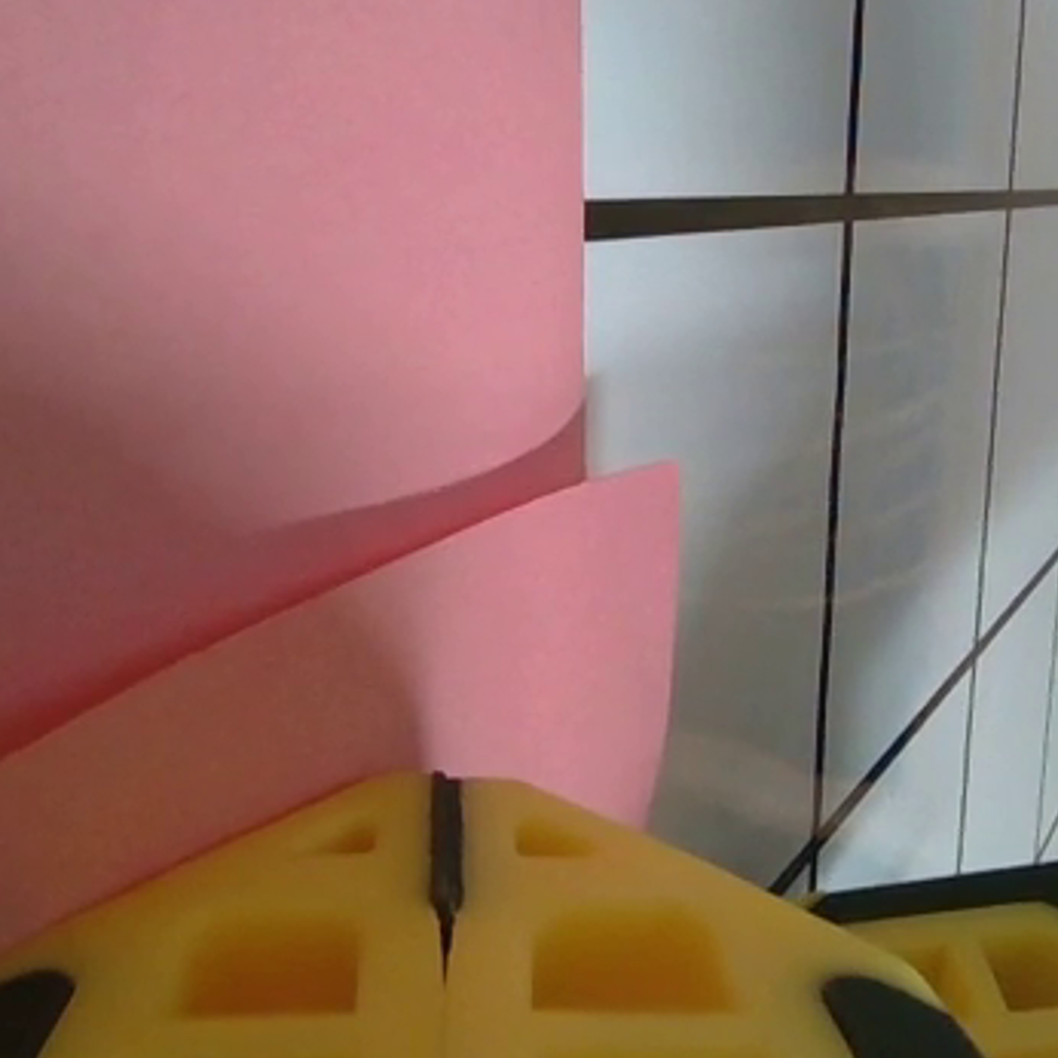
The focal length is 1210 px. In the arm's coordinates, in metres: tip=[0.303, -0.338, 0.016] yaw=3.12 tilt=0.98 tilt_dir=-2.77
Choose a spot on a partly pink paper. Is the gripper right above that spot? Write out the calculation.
Partly pink paper: at (512, 649)
Going straight down, the gripper lands at: (370, 811)
Error right in the image ≈ 0.020 m
Error up in the image ≈ 0.008 m
Image right, in the arm's axes = (cos(yaw), sin(yaw)) = (cos(3.12), sin(3.12)) = (-1.000, 0.022)
Image up, in the arm's axes = (-sin(yaw), cos(yaw)) = (-0.022, -1.000)
Move = error right · image right + error up · image up = 0.020 · (-1.000, 0.022) + 0.008 · (-0.022, -1.000) = (-0.020, -0.008) m
Goal = tip + move = (0.303, -0.338) + (-0.020, -0.008) = (0.283, -0.346) m
Length of the move = √((-0.020)² + (-0.008)²) = 0.022 m
Lined up (within 0.02 m)? 0.022 ≥ 0.02, so no
